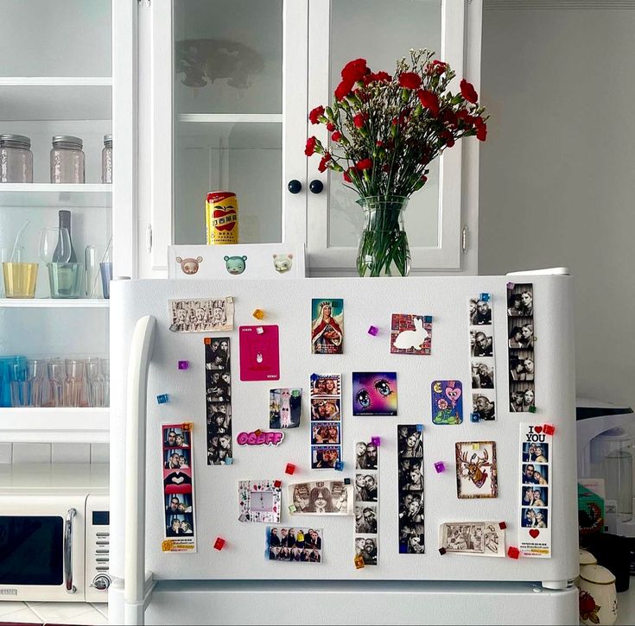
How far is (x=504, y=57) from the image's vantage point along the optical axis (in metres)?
1.83

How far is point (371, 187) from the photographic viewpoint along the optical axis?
4.14ft

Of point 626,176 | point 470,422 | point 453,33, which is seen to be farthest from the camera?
point 626,176

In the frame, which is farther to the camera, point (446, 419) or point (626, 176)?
point (626, 176)

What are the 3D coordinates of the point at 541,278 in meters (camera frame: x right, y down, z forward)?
(0.36, -0.06, 1.06)

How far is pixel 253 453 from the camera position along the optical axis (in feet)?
3.50

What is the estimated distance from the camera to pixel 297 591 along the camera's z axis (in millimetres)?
1058

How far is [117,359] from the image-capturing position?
3.61ft

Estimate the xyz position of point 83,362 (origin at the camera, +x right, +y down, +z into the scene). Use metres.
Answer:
(-0.59, 0.12, 1.66)

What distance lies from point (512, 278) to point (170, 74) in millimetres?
892

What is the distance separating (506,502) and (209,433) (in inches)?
19.1

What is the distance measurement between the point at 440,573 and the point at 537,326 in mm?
423

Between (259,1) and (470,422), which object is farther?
(259,1)

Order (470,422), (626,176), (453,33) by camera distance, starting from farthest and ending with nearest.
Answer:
(626,176)
(453,33)
(470,422)

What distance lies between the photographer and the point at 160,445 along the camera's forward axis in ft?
3.51

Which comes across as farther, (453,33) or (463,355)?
(453,33)

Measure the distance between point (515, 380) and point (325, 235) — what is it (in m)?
0.58

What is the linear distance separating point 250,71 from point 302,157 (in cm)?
25

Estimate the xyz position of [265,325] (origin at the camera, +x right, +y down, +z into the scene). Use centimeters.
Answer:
(-8, 2, 108)

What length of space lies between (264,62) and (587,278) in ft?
3.42

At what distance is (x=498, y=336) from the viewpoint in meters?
1.06

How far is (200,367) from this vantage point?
42.3 inches

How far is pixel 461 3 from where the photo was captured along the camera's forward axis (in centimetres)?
145
